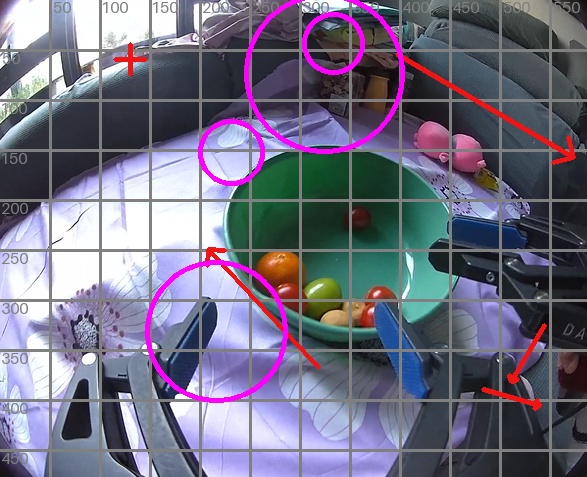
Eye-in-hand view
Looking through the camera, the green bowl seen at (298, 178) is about 26.2 cm away.
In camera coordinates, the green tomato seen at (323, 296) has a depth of 18.8 cm.
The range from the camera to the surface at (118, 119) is 35.8 cm.
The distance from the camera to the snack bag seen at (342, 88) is 47.5 cm.
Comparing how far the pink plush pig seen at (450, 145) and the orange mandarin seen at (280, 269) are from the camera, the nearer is the orange mandarin.
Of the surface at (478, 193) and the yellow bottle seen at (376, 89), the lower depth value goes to the surface at (478, 193).
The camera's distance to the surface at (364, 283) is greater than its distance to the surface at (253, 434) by 9.6 cm.
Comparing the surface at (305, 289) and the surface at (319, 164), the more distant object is the surface at (319, 164).
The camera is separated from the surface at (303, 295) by 18.0 cm.
